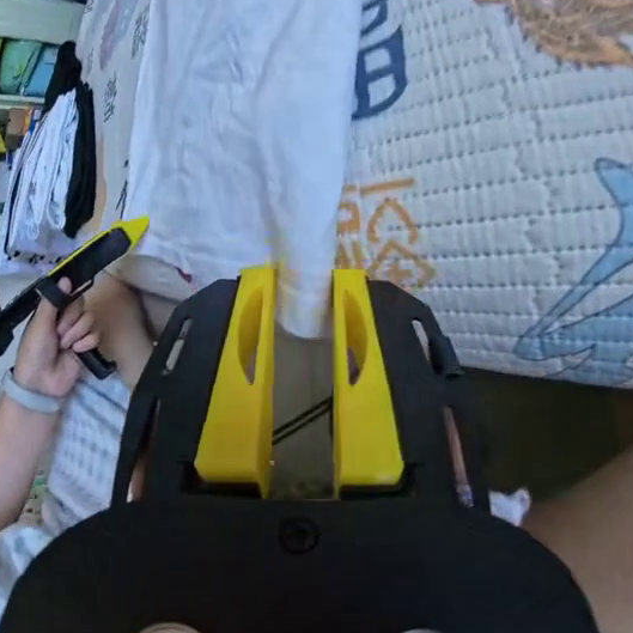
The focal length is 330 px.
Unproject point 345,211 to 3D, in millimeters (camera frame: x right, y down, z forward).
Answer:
(13, -47, 146)

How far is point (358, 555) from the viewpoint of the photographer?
0.153ft

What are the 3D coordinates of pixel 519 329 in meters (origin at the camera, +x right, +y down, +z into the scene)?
(0.078, 0.007, 0.116)

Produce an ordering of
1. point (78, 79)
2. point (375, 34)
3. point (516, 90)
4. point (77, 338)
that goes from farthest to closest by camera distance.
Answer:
point (78, 79)
point (77, 338)
point (375, 34)
point (516, 90)

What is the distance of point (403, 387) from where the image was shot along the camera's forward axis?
0.08 metres

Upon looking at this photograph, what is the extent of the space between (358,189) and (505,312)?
8.0 centimetres

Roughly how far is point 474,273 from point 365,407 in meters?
0.07

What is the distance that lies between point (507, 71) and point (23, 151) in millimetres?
692

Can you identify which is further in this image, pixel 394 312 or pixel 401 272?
pixel 401 272

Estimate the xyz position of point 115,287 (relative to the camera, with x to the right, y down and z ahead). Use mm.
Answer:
(-279, -34, 415)

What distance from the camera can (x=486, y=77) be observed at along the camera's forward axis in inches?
3.65

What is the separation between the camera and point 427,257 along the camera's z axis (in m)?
0.13

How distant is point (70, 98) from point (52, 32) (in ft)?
6.41

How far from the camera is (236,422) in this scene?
70mm

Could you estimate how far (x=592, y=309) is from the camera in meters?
0.09

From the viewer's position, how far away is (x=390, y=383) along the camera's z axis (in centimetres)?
7.9

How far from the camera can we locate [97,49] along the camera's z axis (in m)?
0.38

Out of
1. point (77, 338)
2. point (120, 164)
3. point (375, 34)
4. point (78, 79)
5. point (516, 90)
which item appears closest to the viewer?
point (516, 90)

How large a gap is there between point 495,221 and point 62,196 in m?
0.55

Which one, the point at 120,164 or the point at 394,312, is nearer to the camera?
the point at 394,312

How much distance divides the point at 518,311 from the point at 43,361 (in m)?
0.36

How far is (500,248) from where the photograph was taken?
10.6 centimetres

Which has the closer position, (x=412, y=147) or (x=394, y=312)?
(x=394, y=312)
